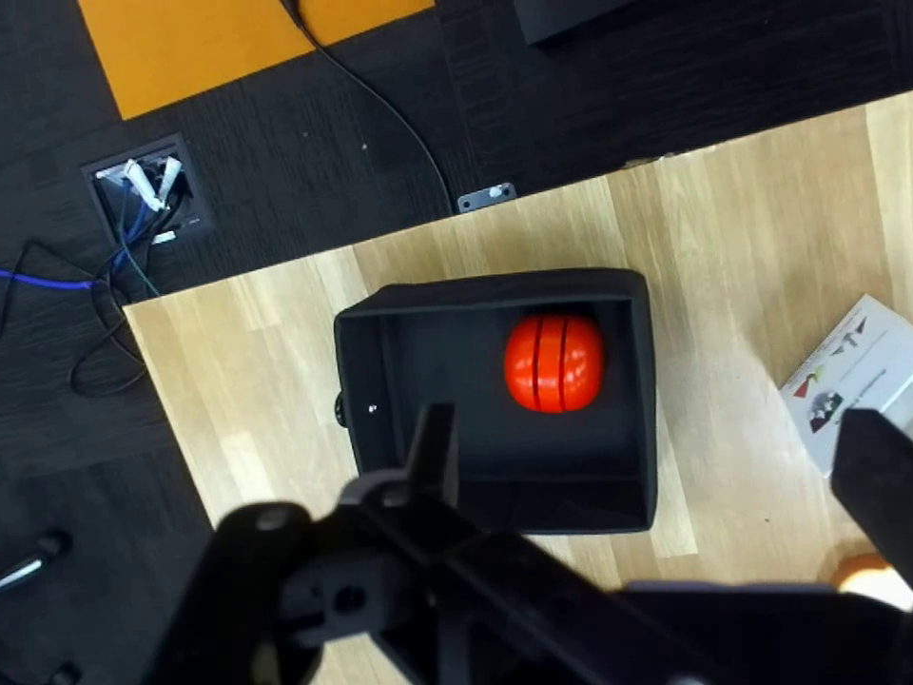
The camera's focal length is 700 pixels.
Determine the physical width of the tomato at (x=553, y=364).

5.3 cm

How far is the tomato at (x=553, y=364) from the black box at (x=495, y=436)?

9.4 cm

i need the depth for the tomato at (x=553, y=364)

36.7 cm

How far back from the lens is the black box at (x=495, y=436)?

44.1 cm

